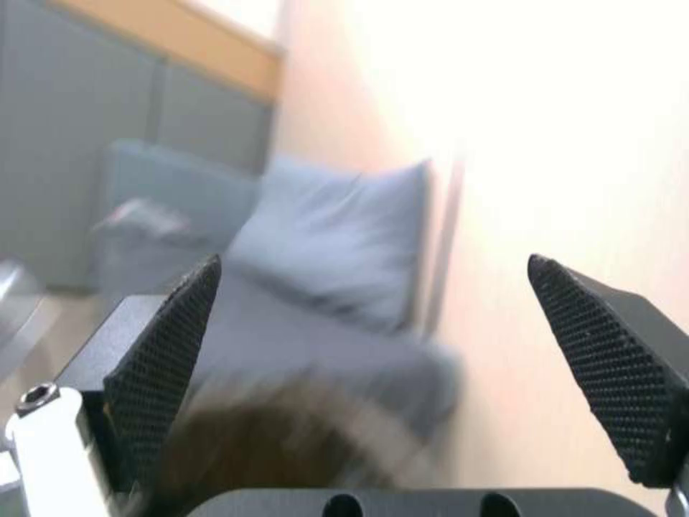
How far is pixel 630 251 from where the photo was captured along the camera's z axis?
26.33 inches

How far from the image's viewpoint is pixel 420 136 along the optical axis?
1028 mm

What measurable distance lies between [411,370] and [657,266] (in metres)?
0.473

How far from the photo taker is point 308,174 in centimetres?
107.9

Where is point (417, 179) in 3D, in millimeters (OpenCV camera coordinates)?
(188, -158, 919)

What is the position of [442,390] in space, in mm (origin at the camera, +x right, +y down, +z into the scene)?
(213, 216, 772)

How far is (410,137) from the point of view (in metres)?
1.058

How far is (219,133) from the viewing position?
5.147 feet

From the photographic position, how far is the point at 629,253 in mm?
670

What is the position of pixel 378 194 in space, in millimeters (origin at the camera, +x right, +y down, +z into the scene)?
(87, -131, 934)

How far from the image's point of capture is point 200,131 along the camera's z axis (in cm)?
153.8

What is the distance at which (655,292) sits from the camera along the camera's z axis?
63.7 cm

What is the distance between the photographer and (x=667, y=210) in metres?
0.627
